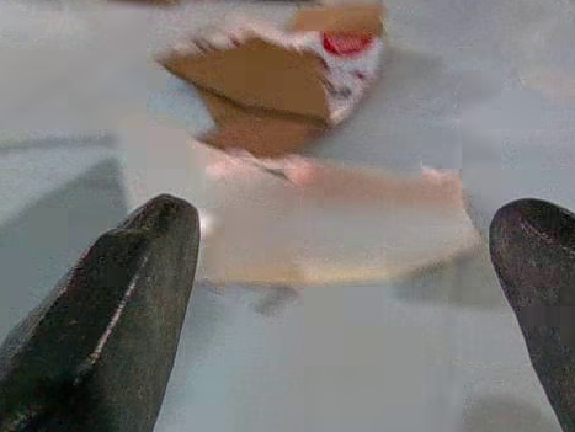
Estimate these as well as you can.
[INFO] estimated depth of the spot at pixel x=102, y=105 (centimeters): 26
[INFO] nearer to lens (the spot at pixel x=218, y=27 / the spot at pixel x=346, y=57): spot at pixel x=346, y=57
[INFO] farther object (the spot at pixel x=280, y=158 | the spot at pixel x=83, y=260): spot at pixel x=280, y=158
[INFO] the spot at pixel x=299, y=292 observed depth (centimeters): 18
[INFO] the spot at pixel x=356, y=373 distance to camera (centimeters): 16
